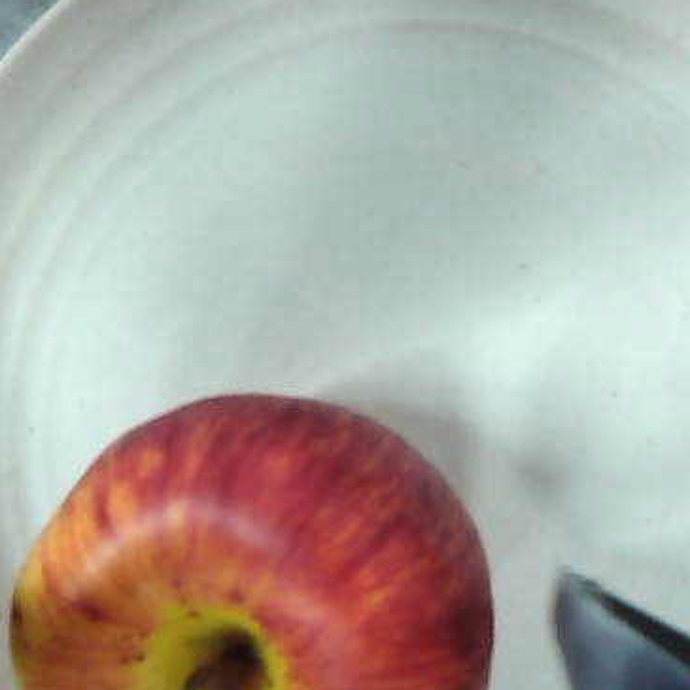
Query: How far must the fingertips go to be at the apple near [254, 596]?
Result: 2.6 cm
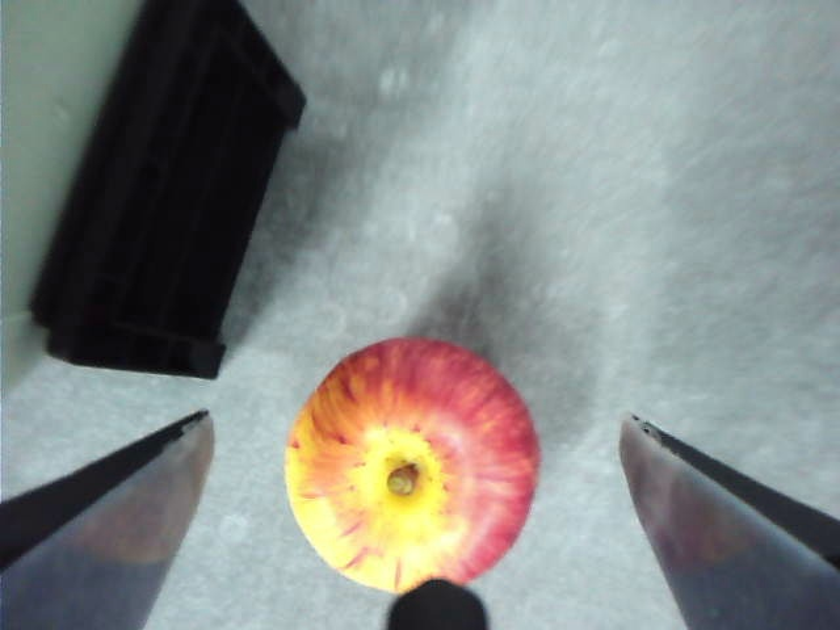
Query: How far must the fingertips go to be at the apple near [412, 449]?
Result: 2.1 cm
